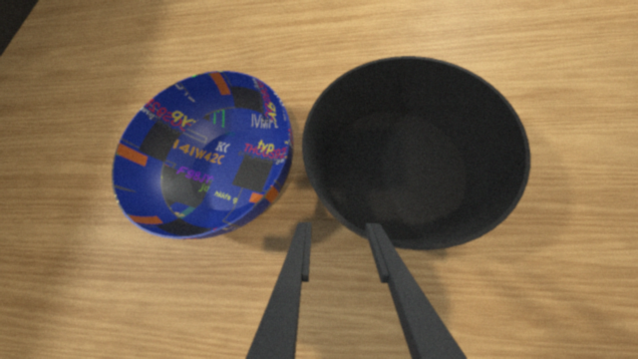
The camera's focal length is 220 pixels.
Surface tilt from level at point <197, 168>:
1 degree
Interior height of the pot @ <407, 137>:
6.2 cm
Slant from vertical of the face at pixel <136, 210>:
5 degrees
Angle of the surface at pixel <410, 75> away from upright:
4 degrees
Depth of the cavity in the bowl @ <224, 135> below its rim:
5.6 cm
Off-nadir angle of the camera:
21 degrees
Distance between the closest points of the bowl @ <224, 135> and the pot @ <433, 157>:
1.2 cm
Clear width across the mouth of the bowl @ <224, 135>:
15.7 cm
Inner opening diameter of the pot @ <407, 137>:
15.1 cm
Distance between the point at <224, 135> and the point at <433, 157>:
22.8 cm
